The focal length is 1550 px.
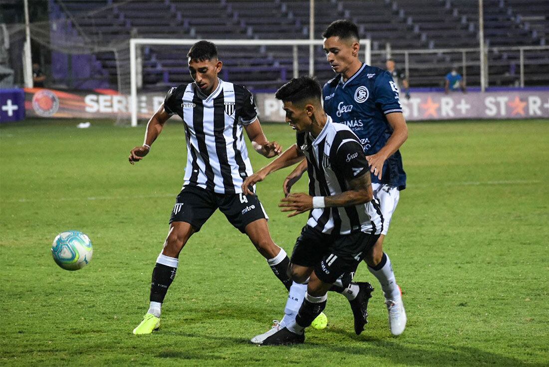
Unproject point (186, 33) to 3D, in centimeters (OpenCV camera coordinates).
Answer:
(-390, -662, 6856)

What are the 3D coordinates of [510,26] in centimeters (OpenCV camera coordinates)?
(1121, -745, 7344)

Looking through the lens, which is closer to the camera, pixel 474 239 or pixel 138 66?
pixel 474 239

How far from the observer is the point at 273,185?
85.4ft

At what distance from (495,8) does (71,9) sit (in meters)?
21.1

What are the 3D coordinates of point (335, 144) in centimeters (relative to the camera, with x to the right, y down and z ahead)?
(35, -22, 887)

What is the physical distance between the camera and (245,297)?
1230 cm

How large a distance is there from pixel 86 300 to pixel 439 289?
9.44 feet

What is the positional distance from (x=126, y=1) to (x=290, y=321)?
199 ft

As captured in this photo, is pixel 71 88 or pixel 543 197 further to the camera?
pixel 71 88

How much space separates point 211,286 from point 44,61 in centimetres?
4913

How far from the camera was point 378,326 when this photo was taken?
35.3 feet

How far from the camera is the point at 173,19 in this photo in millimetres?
70375

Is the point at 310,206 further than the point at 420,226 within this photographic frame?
No

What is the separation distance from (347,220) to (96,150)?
27192 mm

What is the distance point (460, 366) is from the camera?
29.1 ft

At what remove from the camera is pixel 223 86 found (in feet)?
36.8

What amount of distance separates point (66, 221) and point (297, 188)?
6.56 meters

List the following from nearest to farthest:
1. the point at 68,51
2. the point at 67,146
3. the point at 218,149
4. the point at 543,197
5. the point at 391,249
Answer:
1. the point at 218,149
2. the point at 391,249
3. the point at 543,197
4. the point at 67,146
5. the point at 68,51

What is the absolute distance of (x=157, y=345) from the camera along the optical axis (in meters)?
9.78

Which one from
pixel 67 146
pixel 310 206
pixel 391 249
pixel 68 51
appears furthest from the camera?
pixel 68 51

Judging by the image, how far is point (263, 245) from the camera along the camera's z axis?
1090 cm

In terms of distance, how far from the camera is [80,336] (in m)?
10.2
